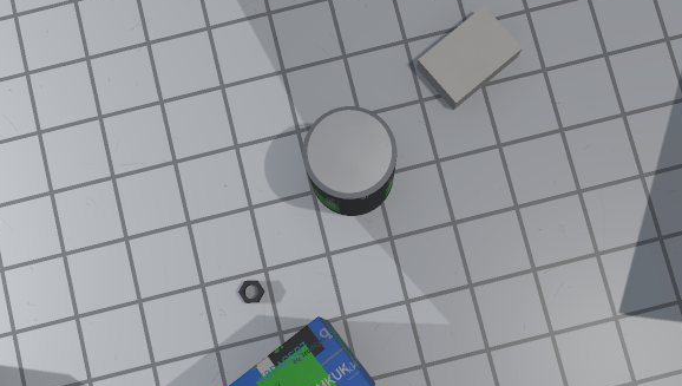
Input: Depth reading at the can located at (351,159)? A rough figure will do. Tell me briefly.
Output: Depth: 28 in.
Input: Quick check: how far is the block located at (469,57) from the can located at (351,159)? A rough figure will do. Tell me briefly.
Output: It's about 7 in.
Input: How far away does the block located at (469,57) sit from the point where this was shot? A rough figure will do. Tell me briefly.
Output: Maybe 32 in.
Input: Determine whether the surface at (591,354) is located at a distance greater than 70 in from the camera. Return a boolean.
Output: false
